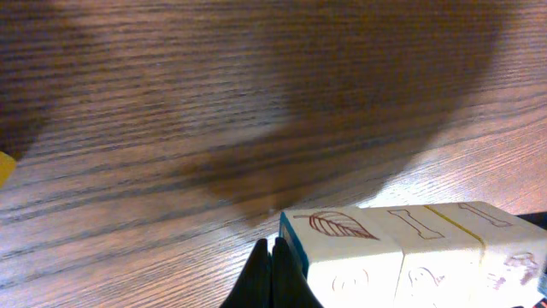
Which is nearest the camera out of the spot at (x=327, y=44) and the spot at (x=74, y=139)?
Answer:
The spot at (x=74, y=139).
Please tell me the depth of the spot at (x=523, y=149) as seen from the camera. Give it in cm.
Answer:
20.0 cm.
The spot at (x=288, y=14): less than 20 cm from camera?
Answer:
Yes.
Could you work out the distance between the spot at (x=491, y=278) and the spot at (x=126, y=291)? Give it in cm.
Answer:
12.6 cm.
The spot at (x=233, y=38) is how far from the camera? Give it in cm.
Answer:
8.0 cm.
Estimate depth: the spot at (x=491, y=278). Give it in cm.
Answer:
9.4 cm.
